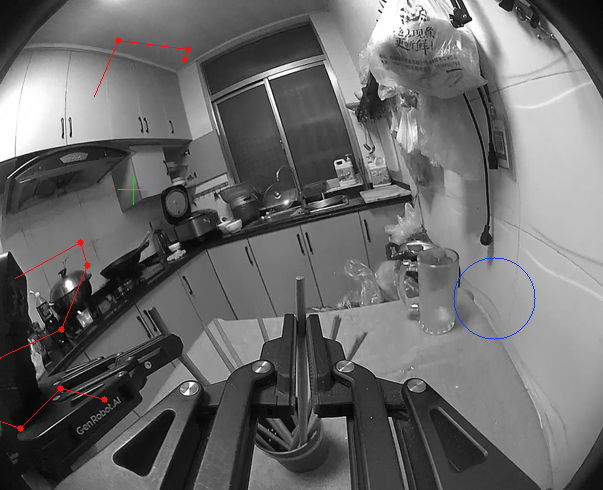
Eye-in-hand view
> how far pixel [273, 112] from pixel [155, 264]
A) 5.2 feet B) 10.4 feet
A) 5.2 feet
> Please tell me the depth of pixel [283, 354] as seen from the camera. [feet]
0.3 feet
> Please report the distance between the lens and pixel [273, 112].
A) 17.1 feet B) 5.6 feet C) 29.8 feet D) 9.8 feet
B) 5.6 feet
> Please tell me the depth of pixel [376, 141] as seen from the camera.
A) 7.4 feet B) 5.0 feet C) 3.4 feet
B) 5.0 feet
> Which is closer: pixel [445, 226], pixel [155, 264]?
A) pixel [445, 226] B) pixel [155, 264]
A) pixel [445, 226]
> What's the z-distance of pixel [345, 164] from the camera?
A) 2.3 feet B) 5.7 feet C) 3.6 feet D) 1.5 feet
B) 5.7 feet
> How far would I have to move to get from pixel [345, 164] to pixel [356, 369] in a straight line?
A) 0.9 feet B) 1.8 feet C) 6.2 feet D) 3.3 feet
C) 6.2 feet
